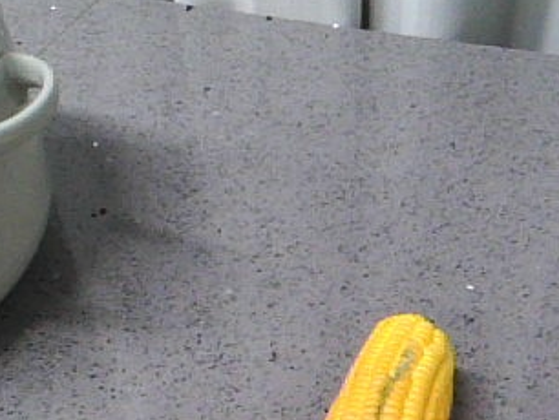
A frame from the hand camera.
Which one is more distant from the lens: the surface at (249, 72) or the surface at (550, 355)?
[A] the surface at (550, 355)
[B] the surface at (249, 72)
[B]
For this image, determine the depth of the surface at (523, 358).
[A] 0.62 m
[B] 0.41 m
[B]
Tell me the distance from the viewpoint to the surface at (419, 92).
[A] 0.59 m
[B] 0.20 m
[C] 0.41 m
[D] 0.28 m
[A]
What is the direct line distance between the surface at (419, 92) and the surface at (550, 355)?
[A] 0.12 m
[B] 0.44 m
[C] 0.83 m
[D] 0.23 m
[D]
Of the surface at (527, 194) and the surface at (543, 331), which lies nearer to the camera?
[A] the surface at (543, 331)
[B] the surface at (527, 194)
[A]
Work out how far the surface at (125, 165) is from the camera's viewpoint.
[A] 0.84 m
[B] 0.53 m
[B]
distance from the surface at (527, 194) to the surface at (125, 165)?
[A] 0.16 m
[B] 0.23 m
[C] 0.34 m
[B]
